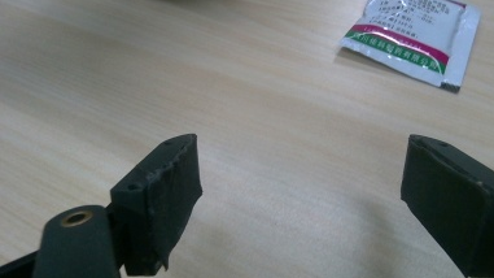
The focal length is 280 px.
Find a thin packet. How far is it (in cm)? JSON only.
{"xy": [412, 30], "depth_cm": 16.4}
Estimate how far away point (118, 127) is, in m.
0.142
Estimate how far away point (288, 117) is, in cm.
14.3
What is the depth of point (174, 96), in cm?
15.2
